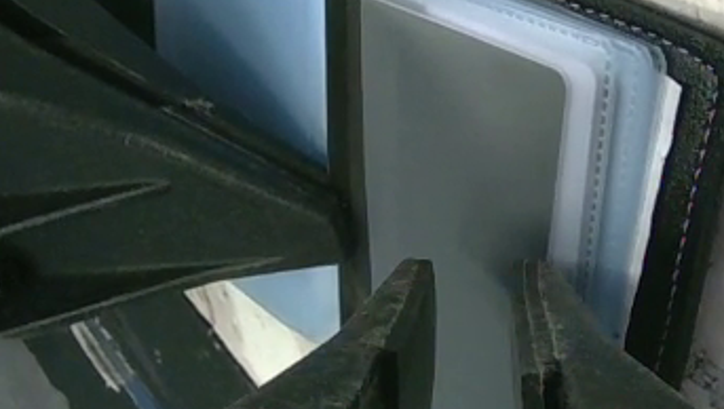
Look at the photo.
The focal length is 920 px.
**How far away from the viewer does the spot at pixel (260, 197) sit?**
About 18.1 cm.

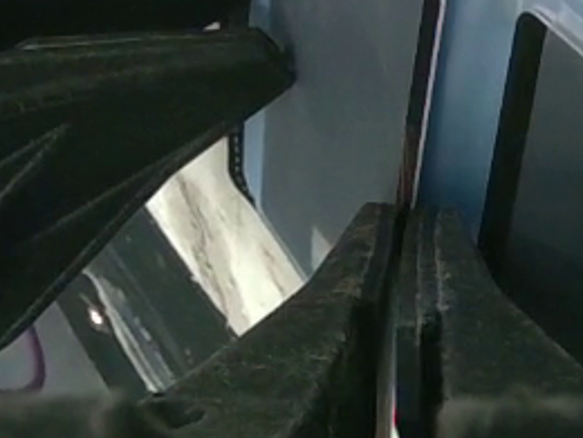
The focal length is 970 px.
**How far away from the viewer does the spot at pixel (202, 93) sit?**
About 16.6 cm.

